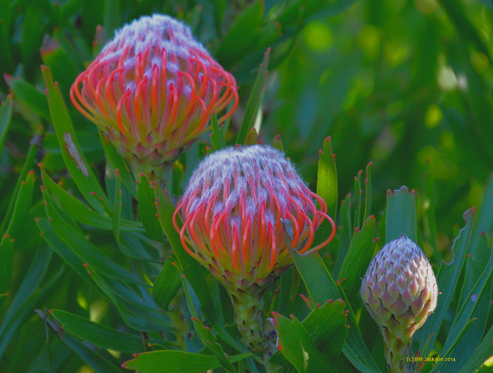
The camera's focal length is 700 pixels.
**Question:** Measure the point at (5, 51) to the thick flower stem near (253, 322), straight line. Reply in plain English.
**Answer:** They're about 23.2 centimetres apart.

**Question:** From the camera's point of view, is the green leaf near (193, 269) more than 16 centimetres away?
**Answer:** yes

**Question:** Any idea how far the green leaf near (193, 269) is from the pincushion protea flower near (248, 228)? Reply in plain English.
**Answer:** That's roughly 3.8 centimetres.

